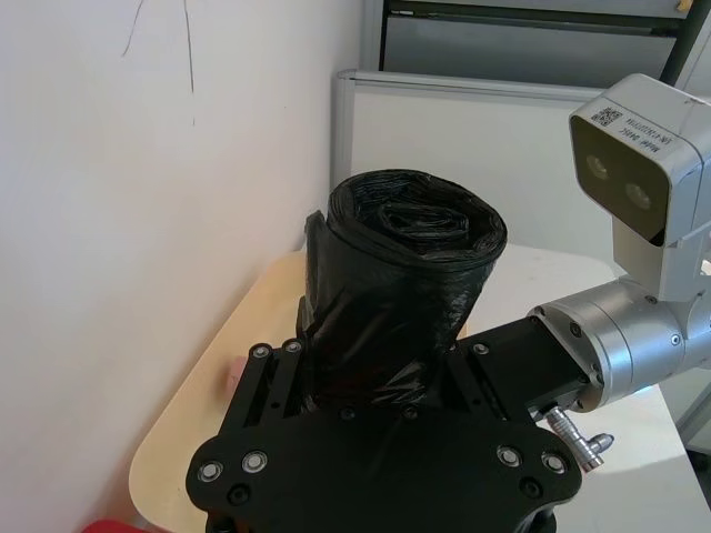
Measured from the camera, the surface at column 94, row 384 sits behind the surface at column 56, row 285 by 0.047 metres.
The distance between the lens and the surface at column 623, row 322 is 0.191 metres.
Measured in 3D, the distance from the surface at column 623, row 322 to the surface at column 24, row 167 is 0.305 metres.
In camera coordinates, the surface at column 650, row 308 has a depth of 0.195 metres.
The distance from the camera to the surface at column 129, row 368 exceeds that to the surface at column 24, row 167 by 0.116 metres.
Looking through the camera, the surface at column 49, row 358 is about 0.263 metres away.
